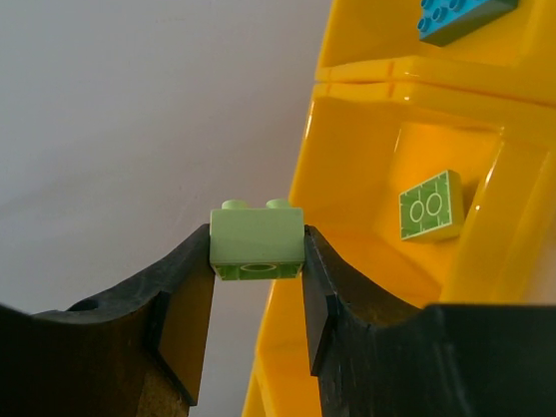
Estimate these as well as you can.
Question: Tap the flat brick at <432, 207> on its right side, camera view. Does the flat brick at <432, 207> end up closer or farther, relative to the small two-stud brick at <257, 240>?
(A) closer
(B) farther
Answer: A

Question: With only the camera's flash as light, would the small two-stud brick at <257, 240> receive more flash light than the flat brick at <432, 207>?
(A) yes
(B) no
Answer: A

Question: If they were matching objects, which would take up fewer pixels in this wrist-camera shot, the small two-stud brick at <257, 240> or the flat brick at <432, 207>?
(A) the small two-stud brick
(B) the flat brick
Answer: B

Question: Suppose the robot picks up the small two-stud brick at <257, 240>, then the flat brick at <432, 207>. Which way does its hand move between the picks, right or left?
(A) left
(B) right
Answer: B

